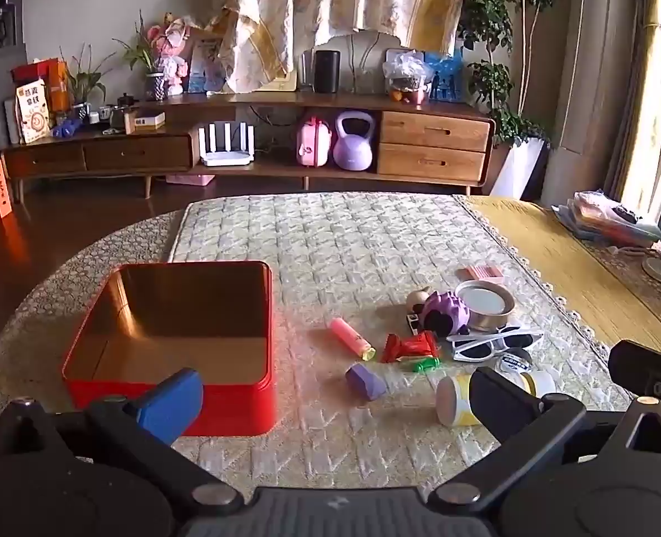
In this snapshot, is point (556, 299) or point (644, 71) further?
point (644, 71)

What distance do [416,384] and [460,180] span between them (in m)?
1.627

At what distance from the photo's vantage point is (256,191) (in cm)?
200.5

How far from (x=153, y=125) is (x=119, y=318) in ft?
5.233

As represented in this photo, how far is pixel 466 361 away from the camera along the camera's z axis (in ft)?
1.360

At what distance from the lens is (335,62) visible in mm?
1796

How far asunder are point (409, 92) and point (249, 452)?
5.814 feet

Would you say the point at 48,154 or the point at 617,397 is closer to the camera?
the point at 617,397

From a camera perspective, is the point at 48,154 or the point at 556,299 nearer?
the point at 556,299

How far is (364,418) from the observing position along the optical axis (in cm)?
35.1

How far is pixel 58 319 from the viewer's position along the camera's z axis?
0.438 meters

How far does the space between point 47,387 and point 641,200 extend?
2.142 metres

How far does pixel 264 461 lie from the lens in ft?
1.009

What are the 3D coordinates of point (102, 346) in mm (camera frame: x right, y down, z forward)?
(-238, 81, 383)

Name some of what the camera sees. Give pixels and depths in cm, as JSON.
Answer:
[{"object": "round tin lid", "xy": [484, 303], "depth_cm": 47.4}, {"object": "empty red tin box", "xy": [185, 328], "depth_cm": 43.8}, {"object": "purple spiky toy", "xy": [444, 311], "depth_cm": 42.5}, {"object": "purple block", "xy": [365, 381], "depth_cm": 36.9}, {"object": "pink highlighter", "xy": [351, 338], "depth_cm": 42.4}, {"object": "red toy", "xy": [408, 346], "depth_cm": 40.2}]

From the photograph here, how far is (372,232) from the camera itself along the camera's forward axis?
0.650 metres

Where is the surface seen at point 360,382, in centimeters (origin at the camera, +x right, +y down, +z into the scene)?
(2.7, 10.4, 37.2)

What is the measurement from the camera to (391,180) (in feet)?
6.041
